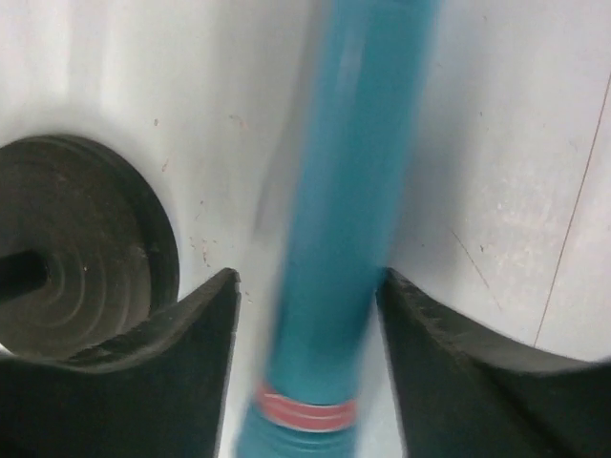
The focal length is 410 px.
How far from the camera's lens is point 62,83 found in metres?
0.173

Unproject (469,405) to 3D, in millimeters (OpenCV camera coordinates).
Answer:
(27, 29, 67)

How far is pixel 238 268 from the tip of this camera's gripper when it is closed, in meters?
0.033

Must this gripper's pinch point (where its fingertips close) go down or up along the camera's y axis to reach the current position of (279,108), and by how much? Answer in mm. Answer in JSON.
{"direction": "up", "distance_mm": 62}

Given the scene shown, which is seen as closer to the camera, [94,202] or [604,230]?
[604,230]

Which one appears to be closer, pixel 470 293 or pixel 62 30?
pixel 470 293

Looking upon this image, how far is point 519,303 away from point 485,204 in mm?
37

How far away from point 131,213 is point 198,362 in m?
0.090

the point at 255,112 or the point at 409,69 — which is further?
the point at 255,112

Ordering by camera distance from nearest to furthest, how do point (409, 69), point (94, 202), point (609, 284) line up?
1. point (409, 69)
2. point (609, 284)
3. point (94, 202)

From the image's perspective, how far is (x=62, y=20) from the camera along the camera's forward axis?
6.61 inches

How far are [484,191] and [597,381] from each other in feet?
0.339

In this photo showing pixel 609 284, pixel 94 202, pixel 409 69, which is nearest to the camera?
pixel 409 69

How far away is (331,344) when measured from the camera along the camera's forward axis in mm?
118

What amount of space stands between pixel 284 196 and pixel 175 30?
0.076m

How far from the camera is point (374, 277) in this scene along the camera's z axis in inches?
4.77

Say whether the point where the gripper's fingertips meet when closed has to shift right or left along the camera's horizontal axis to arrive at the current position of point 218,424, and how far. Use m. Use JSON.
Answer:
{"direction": "left", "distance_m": 0.026}

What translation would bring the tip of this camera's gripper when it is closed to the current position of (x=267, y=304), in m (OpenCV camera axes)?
(-0.016, 0.013, 0.018)

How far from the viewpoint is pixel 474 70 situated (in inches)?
5.14

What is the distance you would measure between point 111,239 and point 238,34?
94 mm

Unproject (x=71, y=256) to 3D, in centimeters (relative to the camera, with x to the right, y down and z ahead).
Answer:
(-9.8, 1.1, 17.2)

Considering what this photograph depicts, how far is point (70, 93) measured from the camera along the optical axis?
173 millimetres

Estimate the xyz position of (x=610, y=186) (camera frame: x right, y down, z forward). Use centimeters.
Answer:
(9.5, -1.3, 12.6)

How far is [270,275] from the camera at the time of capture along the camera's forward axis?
16.4 centimetres

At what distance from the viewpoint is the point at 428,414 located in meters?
0.091

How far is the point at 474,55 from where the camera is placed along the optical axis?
0.130 m

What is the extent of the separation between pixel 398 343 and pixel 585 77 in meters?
0.098
